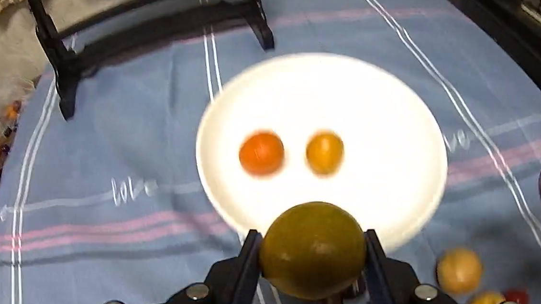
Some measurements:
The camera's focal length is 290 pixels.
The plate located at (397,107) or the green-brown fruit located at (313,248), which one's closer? Should be the green-brown fruit.
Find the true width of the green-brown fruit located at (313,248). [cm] 3.9 centimeters
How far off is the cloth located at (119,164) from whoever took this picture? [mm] 287 millimeters from the camera.
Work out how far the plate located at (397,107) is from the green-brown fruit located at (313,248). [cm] Around 27.7 centimeters, point to point.
